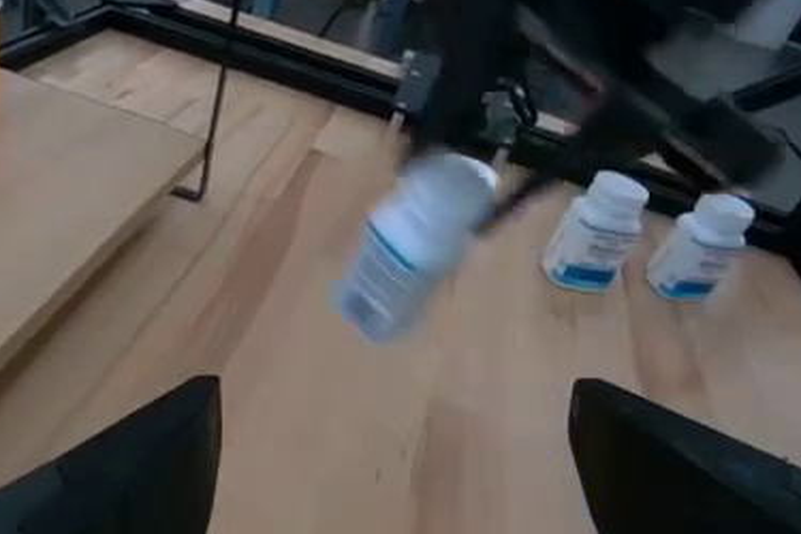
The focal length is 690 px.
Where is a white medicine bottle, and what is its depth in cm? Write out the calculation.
Location: (594, 236)
Edges: (567, 287), (626, 178)
Span in the image = sqrt((626 - 567)^2 + (287 - 178)^2) = 124 px
Actual span ≈ 8.9 cm
Depth = focal length * actual span / span in the image = 690 * 8.9 / 124 = 49.5 cm
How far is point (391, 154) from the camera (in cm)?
63.3
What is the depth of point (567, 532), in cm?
33.9
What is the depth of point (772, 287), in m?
0.62
